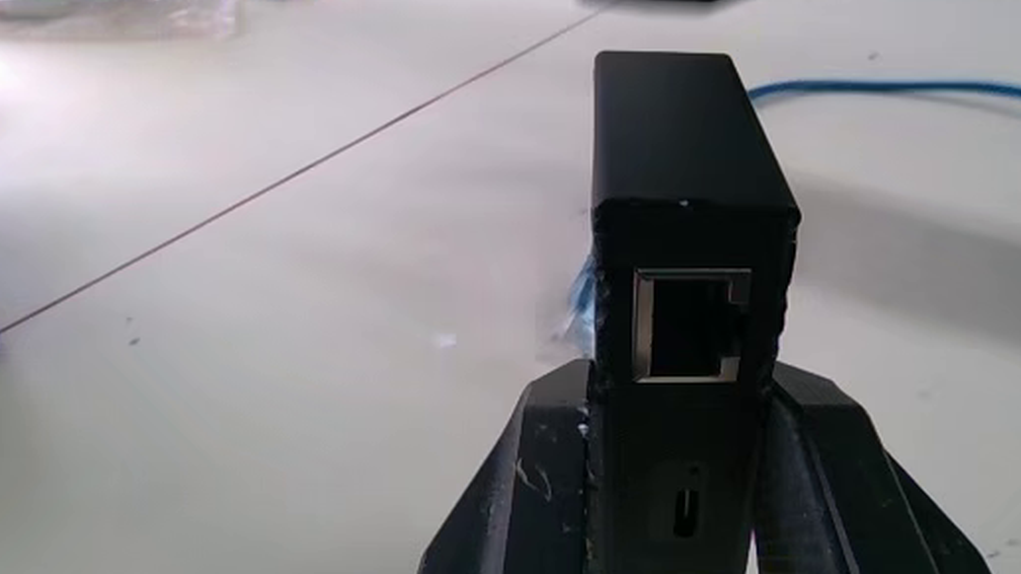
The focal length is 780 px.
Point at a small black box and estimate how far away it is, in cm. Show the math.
Location: (698, 217)
Opposite edges: (597, 319), (783, 321)
Apparent span = √((783 − 597)² + (321 − 319)²) = 186 px
Actual span ≈ 1.9 cm
Depth = focal length × actual span / apparent span = 780 × 1.9 / 186 = 8.0 cm
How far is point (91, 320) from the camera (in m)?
0.22
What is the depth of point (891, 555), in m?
0.06
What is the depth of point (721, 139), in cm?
8.8
